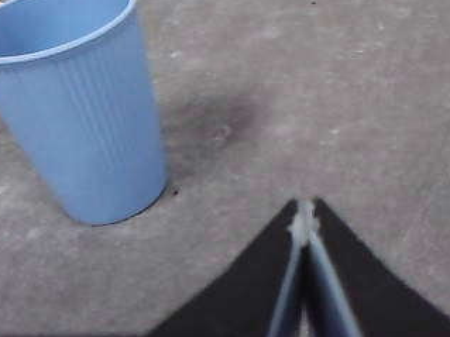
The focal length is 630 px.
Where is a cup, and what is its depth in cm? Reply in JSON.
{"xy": [58, 59], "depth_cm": 24.3}
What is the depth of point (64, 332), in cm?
27.3
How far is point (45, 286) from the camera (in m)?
0.297
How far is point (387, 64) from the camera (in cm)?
42.2
